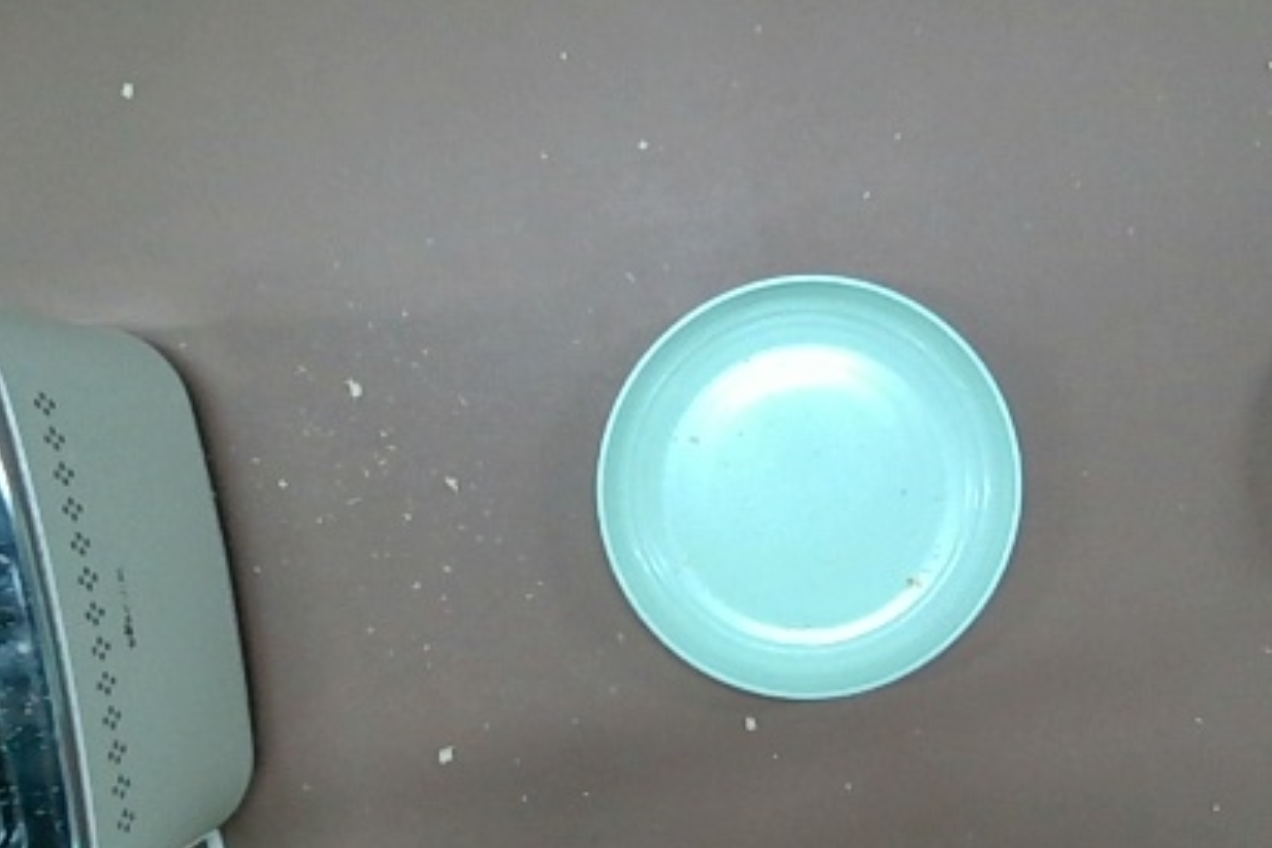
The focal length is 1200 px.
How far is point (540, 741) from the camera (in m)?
0.591
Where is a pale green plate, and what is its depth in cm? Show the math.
Location: (806, 465)
Edges: (598, 487), (1019, 487)
Size in the image = 1019 - 598 = 421 px
Physical size ≈ 19.7 cm
Distance = focal length × physical size / size in the image = 1200 × 19.7 / 421 = 56.2 cm
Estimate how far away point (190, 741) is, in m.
0.507
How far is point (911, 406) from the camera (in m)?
0.569
